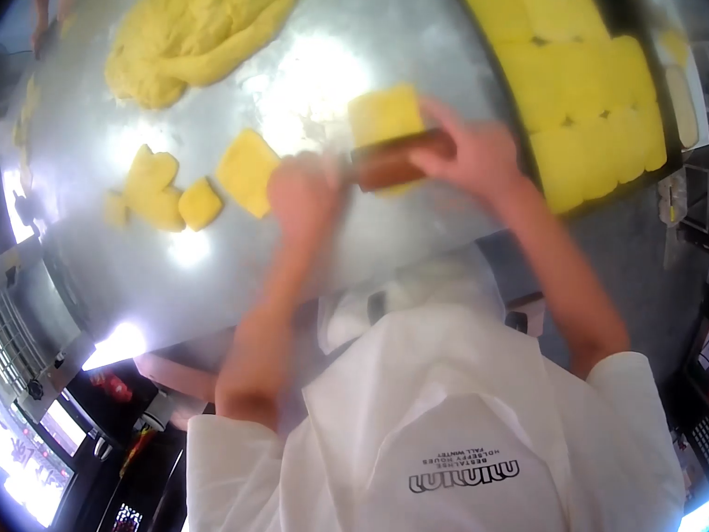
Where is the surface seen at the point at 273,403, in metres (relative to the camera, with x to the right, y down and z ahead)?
(-0.101, 0.168, 0.313)

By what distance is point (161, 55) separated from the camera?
0.265m

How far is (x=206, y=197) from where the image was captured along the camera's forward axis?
0.385 meters

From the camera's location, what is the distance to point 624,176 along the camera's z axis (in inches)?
12.47

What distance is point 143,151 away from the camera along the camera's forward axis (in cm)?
37.9

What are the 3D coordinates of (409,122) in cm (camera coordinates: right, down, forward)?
(7.2, -19.2, 34.5)

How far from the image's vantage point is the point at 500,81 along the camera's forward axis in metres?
0.297

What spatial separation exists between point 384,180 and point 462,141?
4.16 inches

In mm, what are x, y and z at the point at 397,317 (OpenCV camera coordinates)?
(47, 56, 304)

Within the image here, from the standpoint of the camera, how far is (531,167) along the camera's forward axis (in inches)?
12.84

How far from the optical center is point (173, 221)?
43.5 cm

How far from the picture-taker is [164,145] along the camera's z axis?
0.379 m

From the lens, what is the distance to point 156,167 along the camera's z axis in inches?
15.41
